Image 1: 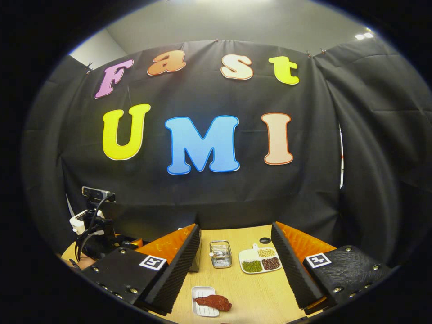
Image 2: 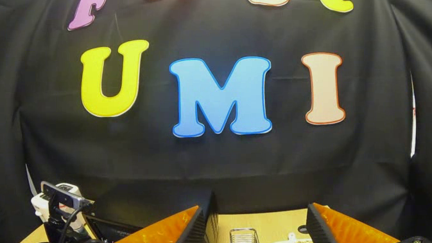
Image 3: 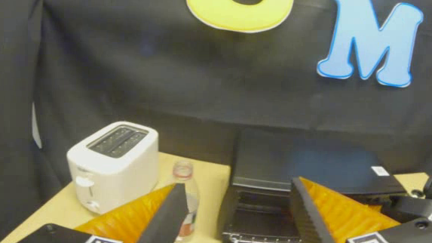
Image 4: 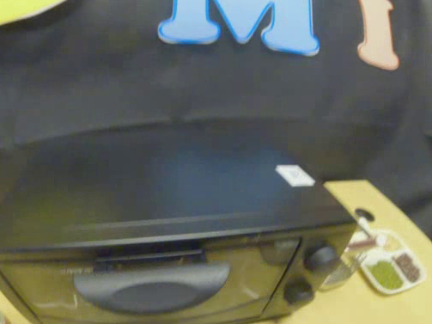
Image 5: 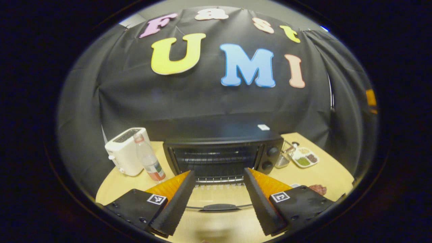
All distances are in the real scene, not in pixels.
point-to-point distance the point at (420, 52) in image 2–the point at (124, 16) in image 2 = 122.3 centimetres.
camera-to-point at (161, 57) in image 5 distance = 45.6 centimetres.
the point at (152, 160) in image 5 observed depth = 26.8 centimetres.
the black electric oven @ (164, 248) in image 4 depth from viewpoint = 17.3 centimetres.
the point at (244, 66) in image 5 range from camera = 53.3 centimetres.
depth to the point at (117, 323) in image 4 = 21.5 centimetres.
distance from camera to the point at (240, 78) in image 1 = 65.0 centimetres.
